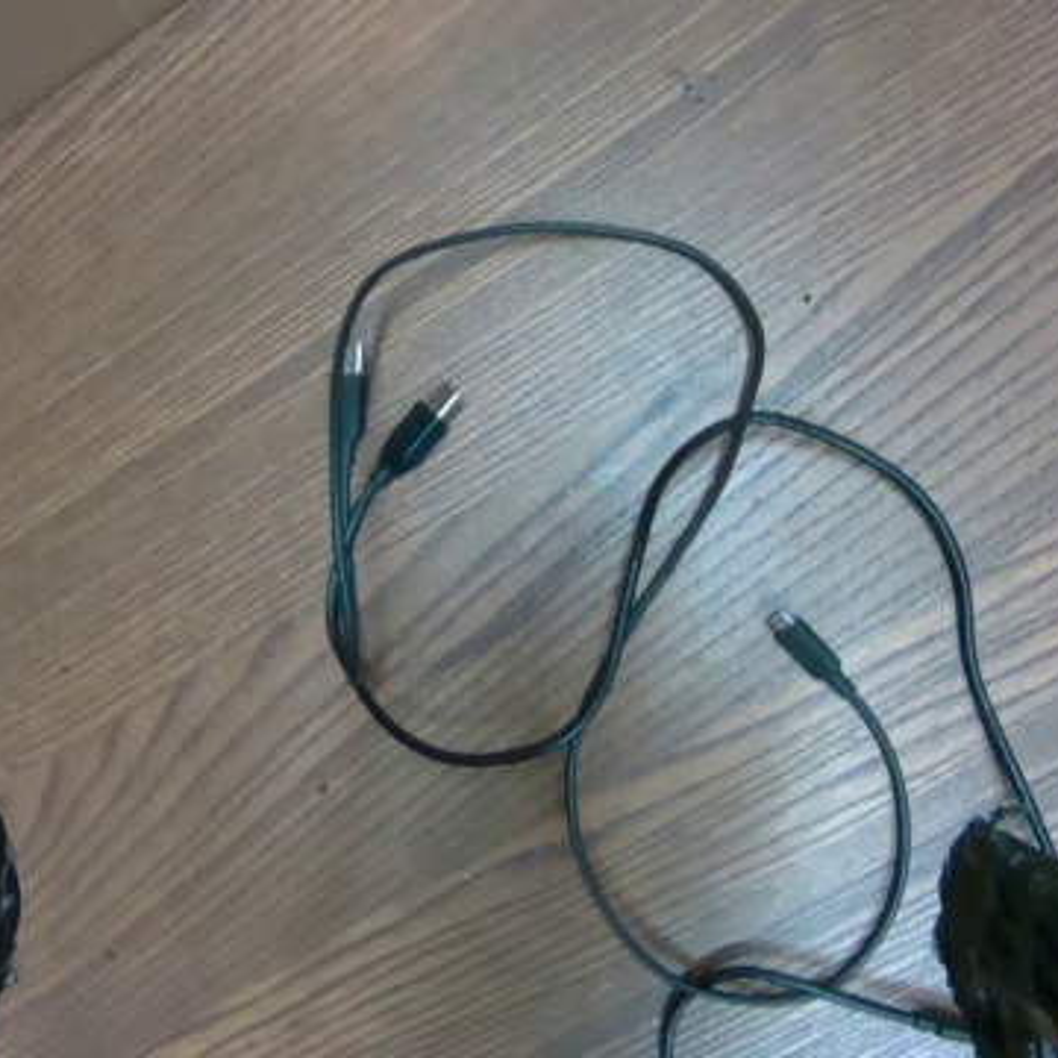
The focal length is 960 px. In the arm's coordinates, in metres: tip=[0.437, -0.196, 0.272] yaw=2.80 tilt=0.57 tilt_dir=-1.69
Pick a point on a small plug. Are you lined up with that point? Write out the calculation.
Small plug: pixel (418, 430)
Spot straight below the gripper: (585, 687)
Offset right in the picture ≈ -0.065 m
Offset up in the picture ≈ 0.099 m
Picture right, in the arm's axes = (cos(yaw), sin(yaw)) = (cos(2.80), sin(2.80)) = (-0.942, 0.335)
Picture up, in the arm's axes = (-sin(yaw), cos(yaw)) = (-0.335, -0.942)
Move = offset right × picture right + offset up × picture up = -0.065 × (-0.942, 0.335) + 0.099 × (-0.335, -0.942) = (0.028, -0.115) m
Goal = tip + move = (0.437, -0.196) + (0.028, -0.115) = (0.465, -0.311) m
Length of the move = √(0.028² + (-0.115)²) = 0.118 m
Lined up (within 0.02 m)? 0.118 ≥ 0.02, so no
